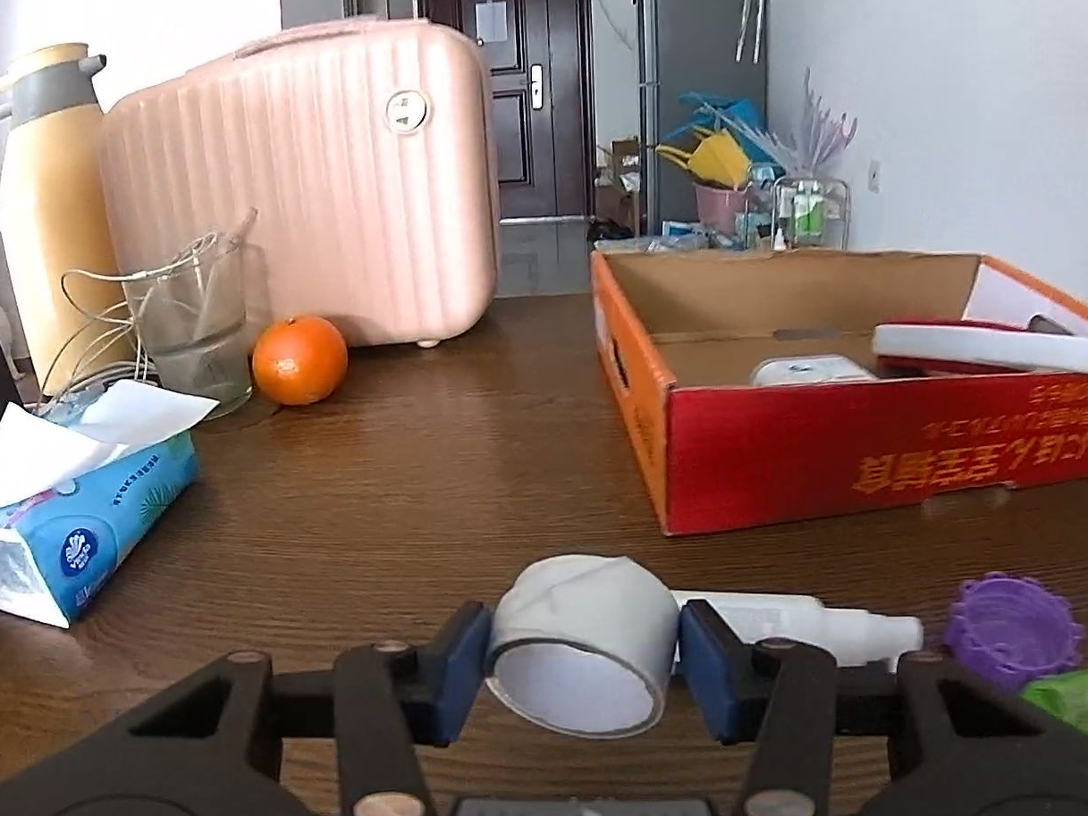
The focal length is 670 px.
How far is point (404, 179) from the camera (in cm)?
40.9
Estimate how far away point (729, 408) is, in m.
0.25
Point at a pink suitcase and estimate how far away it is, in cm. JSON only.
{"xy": [355, 132], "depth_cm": 38.8}
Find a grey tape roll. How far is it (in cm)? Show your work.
Pixel: (583, 628)
Opposite edges: (492, 629), (672, 658)
Size in pixels = sqrt((672 - 492)**2 + (658 - 629)**2) = 182 px
True size ~ 3.8 cm
Distance from the camera = focal length * true size / size in pixels = 670 * 3.8 / 182 = 14.0 cm
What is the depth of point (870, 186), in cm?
172.5
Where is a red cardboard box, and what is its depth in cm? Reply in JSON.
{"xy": [727, 455], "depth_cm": 26.4}
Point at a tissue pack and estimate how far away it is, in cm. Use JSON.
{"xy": [42, 556], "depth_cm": 21.2}
